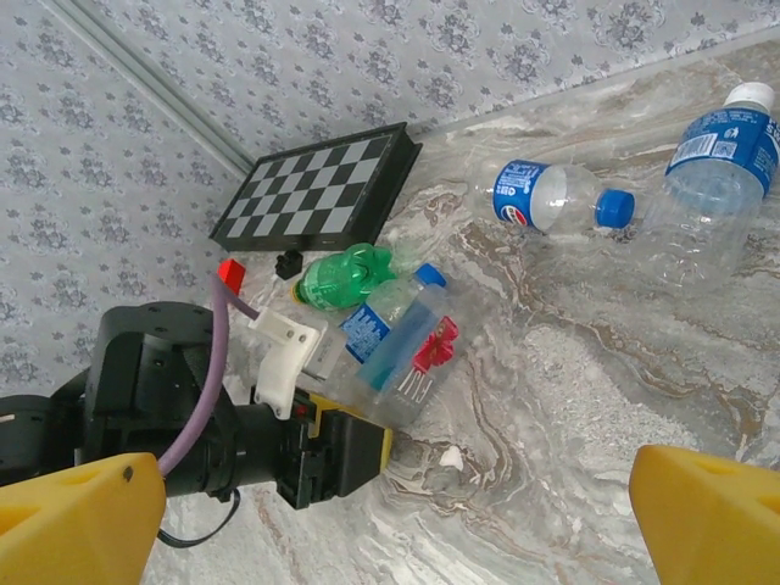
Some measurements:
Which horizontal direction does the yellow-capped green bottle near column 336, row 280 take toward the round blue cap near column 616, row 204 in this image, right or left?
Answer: Right.
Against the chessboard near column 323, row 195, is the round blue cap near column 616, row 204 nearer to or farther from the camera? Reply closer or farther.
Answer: Closer.
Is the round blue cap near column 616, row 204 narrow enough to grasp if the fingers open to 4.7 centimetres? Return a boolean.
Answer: True
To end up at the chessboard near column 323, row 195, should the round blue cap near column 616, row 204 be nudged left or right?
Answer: Left.
